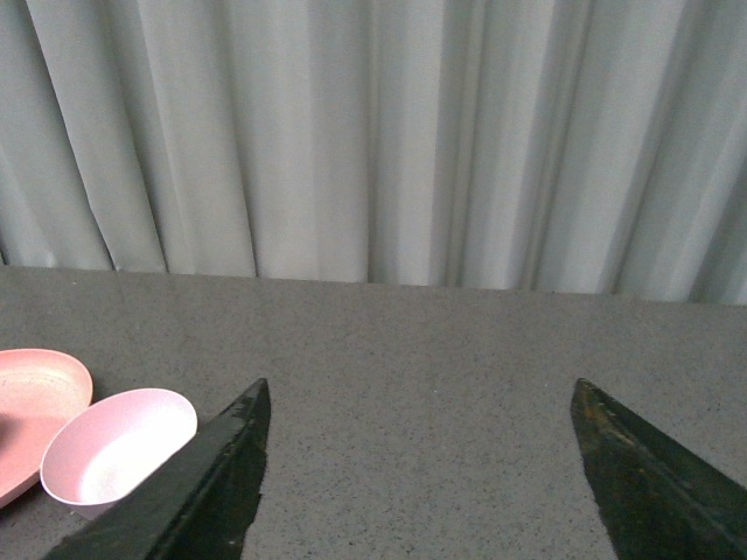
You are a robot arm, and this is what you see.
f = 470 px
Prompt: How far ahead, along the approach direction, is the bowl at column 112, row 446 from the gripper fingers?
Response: around 8.7 in

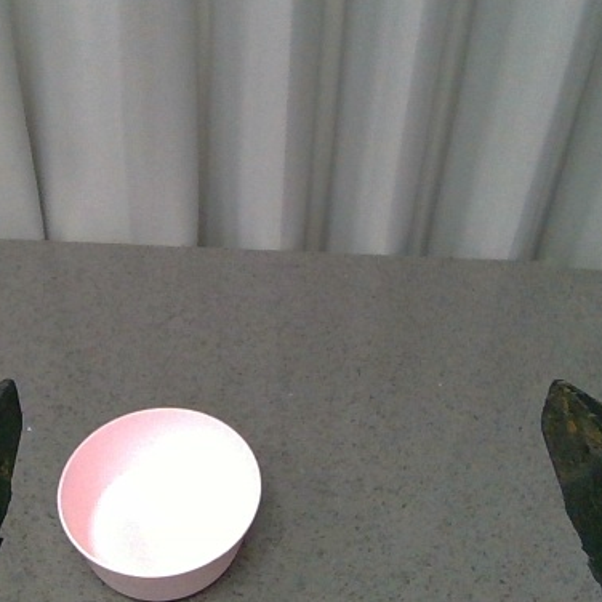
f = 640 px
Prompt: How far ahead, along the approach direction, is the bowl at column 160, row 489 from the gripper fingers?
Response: around 8.7 in

